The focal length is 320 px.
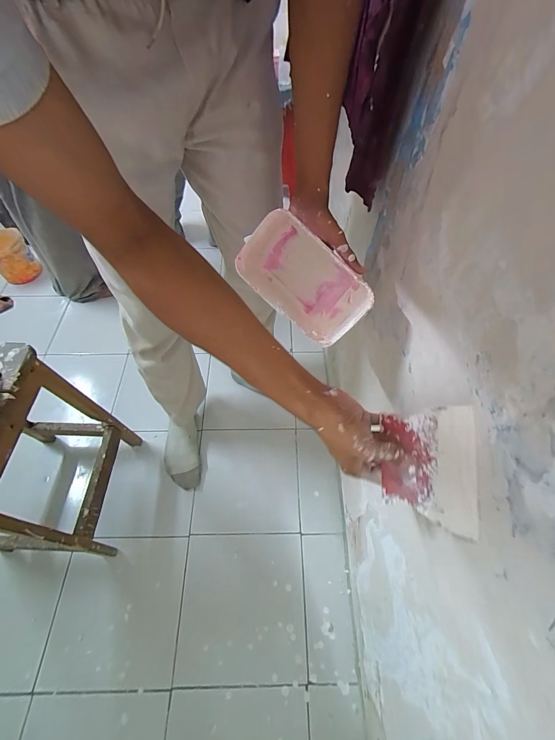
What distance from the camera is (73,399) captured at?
0.697 m

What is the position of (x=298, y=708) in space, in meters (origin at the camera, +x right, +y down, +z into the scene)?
(0.045, 0.731, 0.699)

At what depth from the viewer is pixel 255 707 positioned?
699 mm

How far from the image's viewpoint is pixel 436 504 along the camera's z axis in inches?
13.37

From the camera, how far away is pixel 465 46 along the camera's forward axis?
32.1cm

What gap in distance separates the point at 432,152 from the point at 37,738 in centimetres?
126.8

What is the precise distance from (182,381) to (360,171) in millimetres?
603

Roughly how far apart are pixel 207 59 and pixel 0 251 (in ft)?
4.370

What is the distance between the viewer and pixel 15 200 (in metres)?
0.993

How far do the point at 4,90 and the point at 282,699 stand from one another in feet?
3.394

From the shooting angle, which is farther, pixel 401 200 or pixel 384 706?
pixel 384 706

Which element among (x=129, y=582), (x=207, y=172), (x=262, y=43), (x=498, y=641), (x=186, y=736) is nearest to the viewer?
(x=498, y=641)

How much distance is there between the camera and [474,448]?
310 millimetres

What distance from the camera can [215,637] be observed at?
2.516 ft

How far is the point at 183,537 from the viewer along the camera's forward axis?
2.857 feet

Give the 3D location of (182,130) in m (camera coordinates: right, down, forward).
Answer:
(-0.133, -0.334, 0.453)

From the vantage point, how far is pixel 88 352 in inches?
54.49

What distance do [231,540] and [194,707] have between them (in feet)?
1.067

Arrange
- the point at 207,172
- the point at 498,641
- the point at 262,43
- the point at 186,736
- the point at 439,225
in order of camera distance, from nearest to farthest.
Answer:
the point at 498,641 < the point at 439,225 < the point at 262,43 < the point at 207,172 < the point at 186,736

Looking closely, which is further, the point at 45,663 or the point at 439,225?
the point at 45,663

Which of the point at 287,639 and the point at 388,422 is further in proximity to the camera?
the point at 287,639

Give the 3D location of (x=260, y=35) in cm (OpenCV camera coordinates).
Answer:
(-2.3, -44.6, 43.1)

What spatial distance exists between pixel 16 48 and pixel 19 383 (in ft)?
1.682
